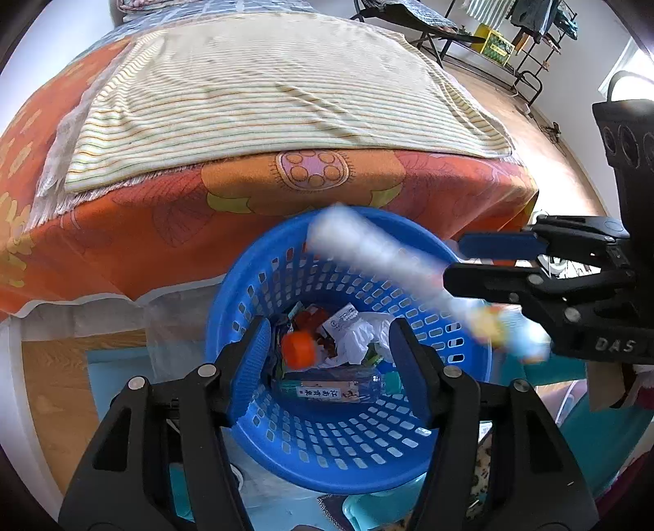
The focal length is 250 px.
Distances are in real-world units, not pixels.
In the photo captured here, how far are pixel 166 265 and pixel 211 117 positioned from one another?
0.149 metres

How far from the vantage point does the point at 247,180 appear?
0.160 metres

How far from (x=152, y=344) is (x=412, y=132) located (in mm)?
503

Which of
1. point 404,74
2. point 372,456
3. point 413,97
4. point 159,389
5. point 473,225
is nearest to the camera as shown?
point 159,389

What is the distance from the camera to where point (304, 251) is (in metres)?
0.252

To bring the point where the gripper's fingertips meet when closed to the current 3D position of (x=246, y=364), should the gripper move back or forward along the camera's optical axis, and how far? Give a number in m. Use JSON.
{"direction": "back", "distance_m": 0.046}

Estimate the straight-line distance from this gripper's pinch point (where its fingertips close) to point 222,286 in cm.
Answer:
9.0

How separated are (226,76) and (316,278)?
10.74 inches

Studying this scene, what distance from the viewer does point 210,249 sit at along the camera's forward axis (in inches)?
8.78

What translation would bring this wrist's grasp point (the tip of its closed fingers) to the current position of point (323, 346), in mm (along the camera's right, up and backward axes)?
(-6, -92, -215)

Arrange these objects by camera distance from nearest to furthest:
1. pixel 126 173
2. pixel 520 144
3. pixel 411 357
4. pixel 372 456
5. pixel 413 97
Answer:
pixel 411 357 < pixel 126 173 < pixel 372 456 < pixel 413 97 < pixel 520 144

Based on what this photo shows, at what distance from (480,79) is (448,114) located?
85.03 inches

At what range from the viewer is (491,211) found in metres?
0.315

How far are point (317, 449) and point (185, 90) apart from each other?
374mm

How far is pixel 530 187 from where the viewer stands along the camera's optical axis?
284 mm

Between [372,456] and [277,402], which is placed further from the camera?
[277,402]

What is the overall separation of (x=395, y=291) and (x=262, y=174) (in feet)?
0.754

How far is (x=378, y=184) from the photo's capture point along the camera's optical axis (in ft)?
0.656

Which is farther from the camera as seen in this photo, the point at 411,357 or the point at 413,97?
the point at 413,97

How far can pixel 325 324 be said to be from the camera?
36.7 cm

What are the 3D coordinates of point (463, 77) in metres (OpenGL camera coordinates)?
(1.004, 1.337, -1.305)

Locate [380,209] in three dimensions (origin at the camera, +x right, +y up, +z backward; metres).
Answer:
(0.050, 0.046, -0.232)

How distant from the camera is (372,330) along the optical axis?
0.313 metres

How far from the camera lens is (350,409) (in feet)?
1.033

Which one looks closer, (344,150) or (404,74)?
(344,150)

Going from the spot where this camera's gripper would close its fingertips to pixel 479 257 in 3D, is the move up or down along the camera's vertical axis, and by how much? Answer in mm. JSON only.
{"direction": "up", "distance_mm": 35}

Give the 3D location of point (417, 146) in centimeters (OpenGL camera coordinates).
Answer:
(8.5, 10.6, -21.1)
